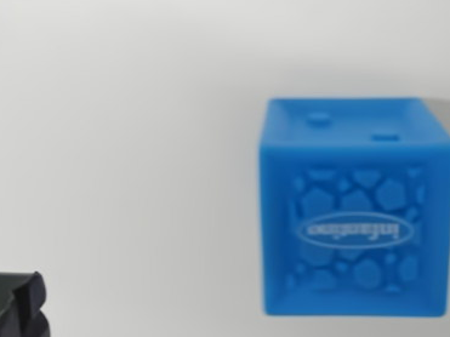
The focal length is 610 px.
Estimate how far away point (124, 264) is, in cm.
23.6
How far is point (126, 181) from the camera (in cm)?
22.6
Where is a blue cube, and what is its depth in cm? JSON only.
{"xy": [359, 171], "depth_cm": 17.0}
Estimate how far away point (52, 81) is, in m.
0.21
